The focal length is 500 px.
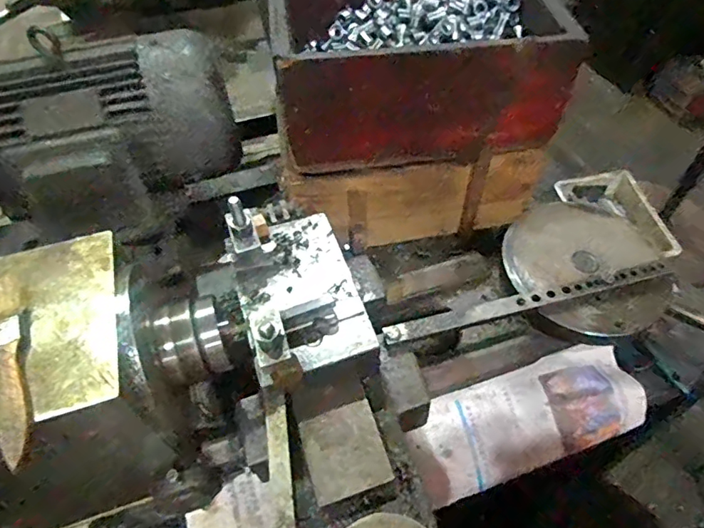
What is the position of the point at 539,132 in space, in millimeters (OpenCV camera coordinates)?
(245, -171, 644)

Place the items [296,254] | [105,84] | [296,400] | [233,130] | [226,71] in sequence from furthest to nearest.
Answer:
[226,71] → [233,130] → [105,84] → [296,254] → [296,400]

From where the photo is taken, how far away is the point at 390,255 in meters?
0.75

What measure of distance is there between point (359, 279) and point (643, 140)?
48.54 inches

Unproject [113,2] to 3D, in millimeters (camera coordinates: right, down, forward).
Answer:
(-522, -577, 1127)

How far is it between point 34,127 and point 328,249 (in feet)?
1.19

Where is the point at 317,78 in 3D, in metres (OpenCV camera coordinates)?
(-0.037, -0.205, 0.556)

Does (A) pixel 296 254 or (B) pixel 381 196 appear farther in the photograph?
(B) pixel 381 196

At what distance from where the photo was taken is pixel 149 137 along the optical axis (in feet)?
1.98

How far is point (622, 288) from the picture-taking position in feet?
1.82

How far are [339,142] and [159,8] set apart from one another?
0.83 m

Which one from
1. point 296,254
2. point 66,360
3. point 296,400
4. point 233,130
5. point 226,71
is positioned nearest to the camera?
point 66,360

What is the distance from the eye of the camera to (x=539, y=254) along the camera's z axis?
58.9 centimetres

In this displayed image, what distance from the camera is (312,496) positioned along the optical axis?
16.92 inches

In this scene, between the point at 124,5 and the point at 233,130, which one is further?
the point at 124,5

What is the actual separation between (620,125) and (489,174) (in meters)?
0.98

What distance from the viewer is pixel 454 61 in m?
0.55

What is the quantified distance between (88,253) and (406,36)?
0.46 meters

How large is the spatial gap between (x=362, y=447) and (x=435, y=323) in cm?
14.7

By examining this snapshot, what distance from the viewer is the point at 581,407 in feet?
1.94

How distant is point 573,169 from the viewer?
86.2 cm

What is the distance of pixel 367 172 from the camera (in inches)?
25.85

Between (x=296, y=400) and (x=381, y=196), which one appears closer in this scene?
(x=296, y=400)
